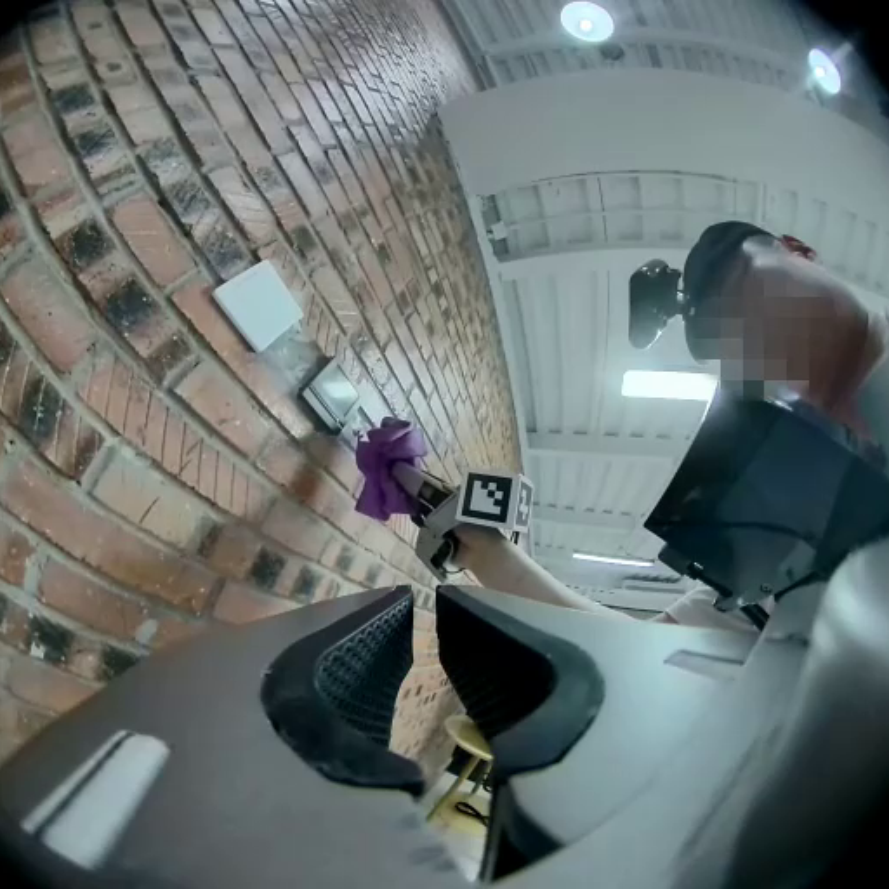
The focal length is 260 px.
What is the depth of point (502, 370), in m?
1.286
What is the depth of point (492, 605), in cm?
8.2
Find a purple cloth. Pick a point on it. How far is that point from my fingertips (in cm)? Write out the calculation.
Where the fingertips would meet: at (433, 564), depth ≈ 11.0 cm
Purple cloth: at (396, 443), depth ≈ 38.9 cm
Forward = object depth - fingertip depth = 38.9 - 11.0 = 27.9 cm
Right of the fingertips ≈ -3.7 cm
Down from the fingertips ≈ -5.5 cm
Total distance = √(forward² + right² + down²) = √(27.9² + (-3.7)² + (-5.5)²) = 28.7 cm
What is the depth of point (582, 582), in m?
3.707
